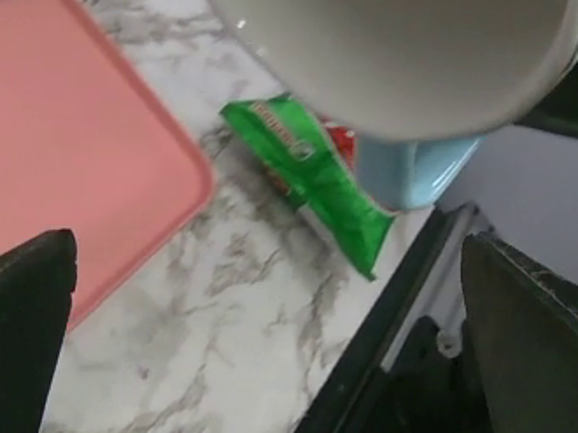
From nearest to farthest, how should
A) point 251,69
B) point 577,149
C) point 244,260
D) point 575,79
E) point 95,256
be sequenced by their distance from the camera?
point 575,79 → point 95,256 → point 244,260 → point 251,69 → point 577,149

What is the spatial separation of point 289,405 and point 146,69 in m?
0.288

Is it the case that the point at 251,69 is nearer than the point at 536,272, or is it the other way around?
the point at 536,272

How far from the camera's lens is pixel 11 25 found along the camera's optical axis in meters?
0.482

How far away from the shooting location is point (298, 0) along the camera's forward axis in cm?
13.6

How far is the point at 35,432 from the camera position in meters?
0.132

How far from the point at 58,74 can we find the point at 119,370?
0.708 ft

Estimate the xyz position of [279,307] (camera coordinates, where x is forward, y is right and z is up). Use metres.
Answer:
(0.547, -0.007, -0.071)

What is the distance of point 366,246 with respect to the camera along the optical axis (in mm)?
558

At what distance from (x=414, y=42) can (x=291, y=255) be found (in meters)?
0.455

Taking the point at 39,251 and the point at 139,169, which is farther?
the point at 139,169

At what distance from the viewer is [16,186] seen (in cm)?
43.5

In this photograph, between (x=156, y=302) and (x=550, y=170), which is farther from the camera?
(x=550, y=170)

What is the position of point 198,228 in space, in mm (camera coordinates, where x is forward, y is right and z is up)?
(524, -68, -9)

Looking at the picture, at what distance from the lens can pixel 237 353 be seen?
49.9 centimetres

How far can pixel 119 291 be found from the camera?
45.6 cm

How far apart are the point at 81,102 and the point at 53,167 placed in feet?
0.203

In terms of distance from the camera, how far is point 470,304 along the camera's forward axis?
0.480 feet

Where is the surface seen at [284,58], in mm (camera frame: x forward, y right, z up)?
(133, -1, 31)

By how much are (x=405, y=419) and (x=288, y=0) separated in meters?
0.485

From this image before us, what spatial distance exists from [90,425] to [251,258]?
187mm

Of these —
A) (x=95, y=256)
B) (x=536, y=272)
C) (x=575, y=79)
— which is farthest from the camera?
(x=95, y=256)

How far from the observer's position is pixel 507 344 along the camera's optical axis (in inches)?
4.73
